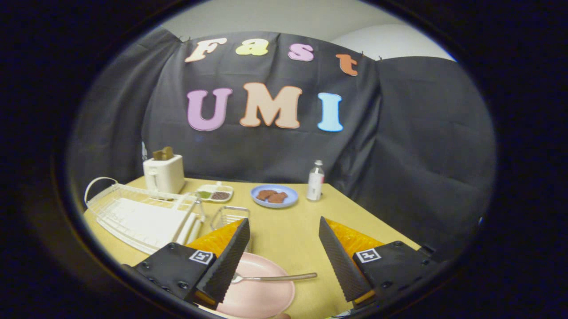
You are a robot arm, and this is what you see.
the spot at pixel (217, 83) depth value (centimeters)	70.6
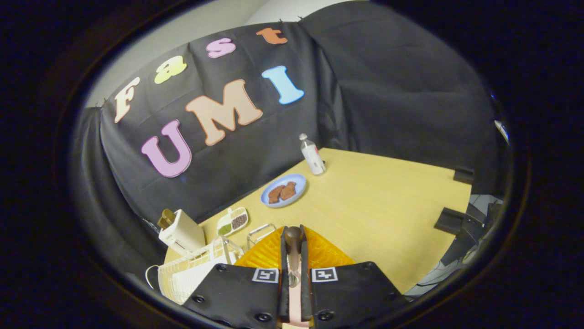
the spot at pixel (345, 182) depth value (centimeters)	50.1
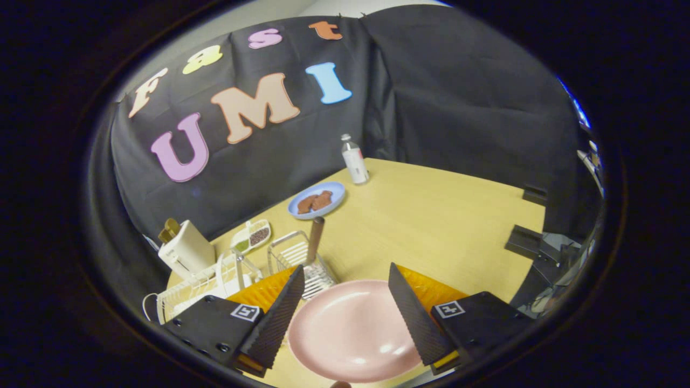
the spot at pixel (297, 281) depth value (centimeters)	12.2
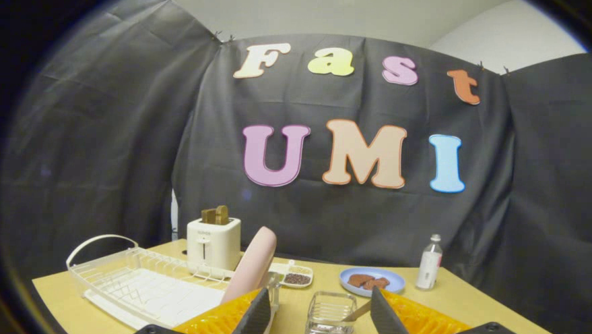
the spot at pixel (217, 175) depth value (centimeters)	97.5
